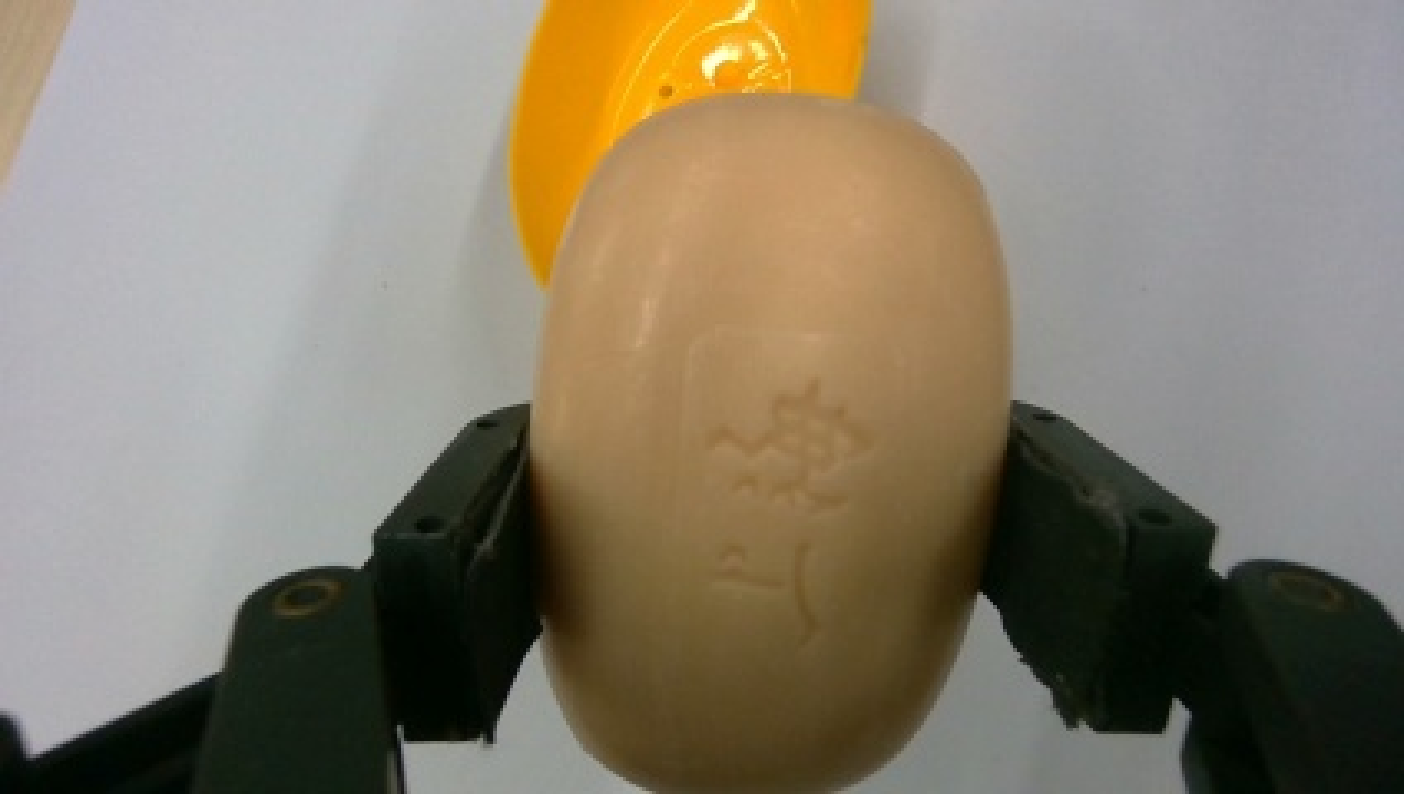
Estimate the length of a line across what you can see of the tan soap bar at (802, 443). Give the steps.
True span ~ 5.6 cm
Edges: (531, 443), (1001, 443)
Span in the image = 1001 - 531 = 470 px
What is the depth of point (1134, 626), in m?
0.069
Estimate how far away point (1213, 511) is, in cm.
18.6
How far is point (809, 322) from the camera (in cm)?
7.4
